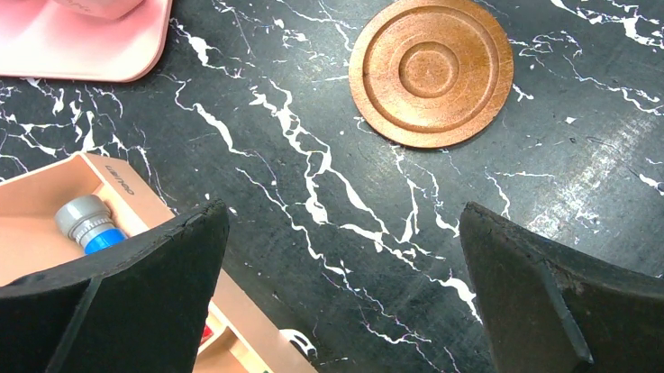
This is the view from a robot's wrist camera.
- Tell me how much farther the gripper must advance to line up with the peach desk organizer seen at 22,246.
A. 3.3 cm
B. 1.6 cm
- A
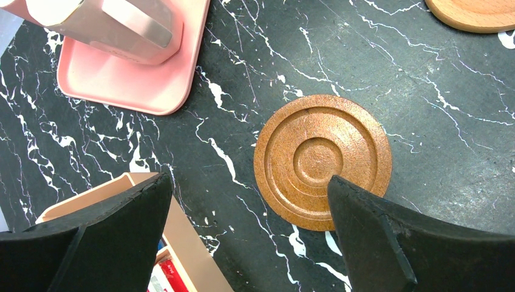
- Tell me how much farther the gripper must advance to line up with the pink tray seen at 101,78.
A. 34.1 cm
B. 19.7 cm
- B
